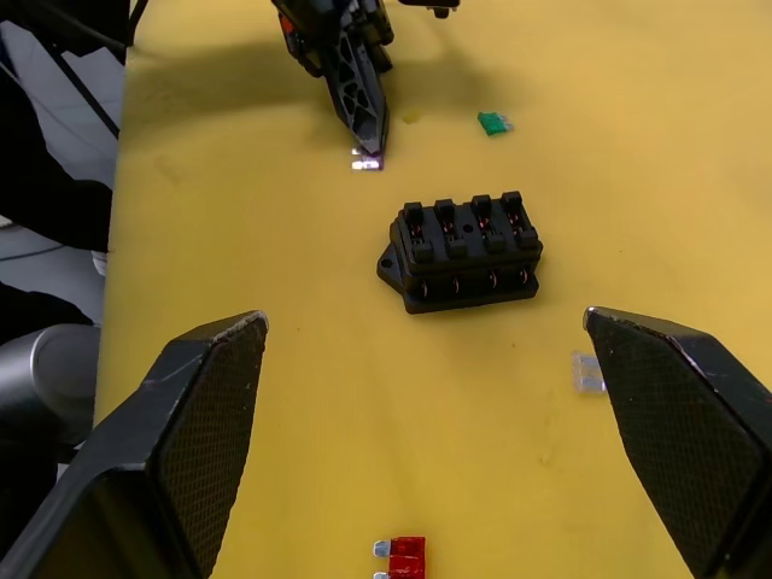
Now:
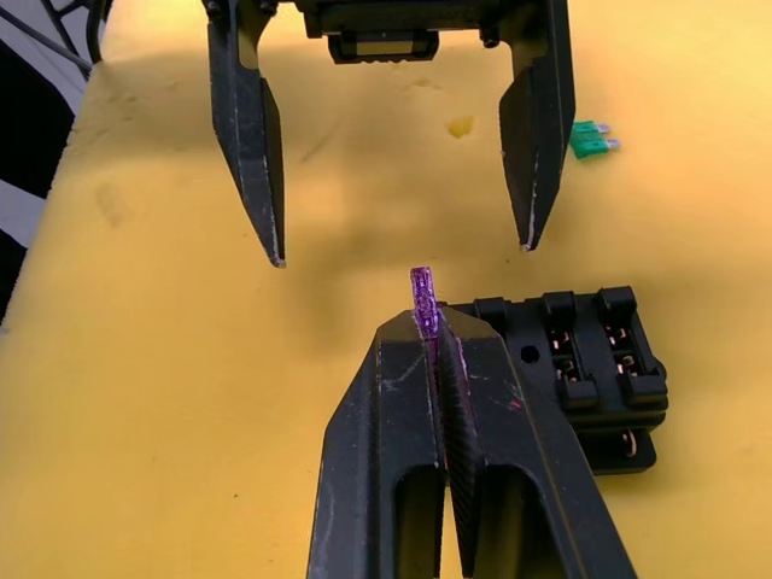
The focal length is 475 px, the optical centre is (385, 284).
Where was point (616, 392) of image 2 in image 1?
[514, 242]
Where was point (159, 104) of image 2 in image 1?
[190, 101]
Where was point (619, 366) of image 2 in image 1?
[515, 232]
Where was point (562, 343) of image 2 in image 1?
[485, 224]
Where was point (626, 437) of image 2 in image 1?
[522, 273]
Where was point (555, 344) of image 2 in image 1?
[481, 224]
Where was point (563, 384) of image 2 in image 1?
[486, 238]
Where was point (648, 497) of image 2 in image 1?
[534, 305]
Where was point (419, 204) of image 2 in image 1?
[392, 163]
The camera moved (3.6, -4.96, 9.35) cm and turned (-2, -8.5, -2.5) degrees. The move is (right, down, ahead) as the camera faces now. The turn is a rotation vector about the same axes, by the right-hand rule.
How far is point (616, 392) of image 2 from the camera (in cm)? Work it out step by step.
Same point in image 1: (514, 242)
Lens distortion: small
Corrected for the turn = (514, 242) rotated by (2, 8.5, 2.5) degrees = (596, 230)
Disparity in y = 230 − 392 = -162 px
Pixels from centre = 230 − 284 = -54 px
Depth = (focal length × move down − pixels from centre × move ahead) ÷ disparity = (475 × (-4.96) − (-54) × 9.35) ÷ (-162) = (-2356 − (-504.9)) ÷ (-162) = -1851.1 ÷ (-162) = 11.4 cm
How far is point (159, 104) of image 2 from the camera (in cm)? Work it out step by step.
Same point in image 1: (190, 101)
Lens distortion: small
Corrected for the turn = (190, 101) rotated by (2, 8.5, 2.5) degrees = (274, 84)
Disparity in x = 274 − 159 = 115 px
Pixels from centre = 274 − 385 = -111 px
Depth = (focal length × move right − pixels from centre × move ahead) ÷ disparity = (475 × 3.6 − (-111) × 9.35) ÷ 115 = (1710 − (-1037.85)) ÷ 115 = 2747.85 ÷ 115 = 23.9 cm
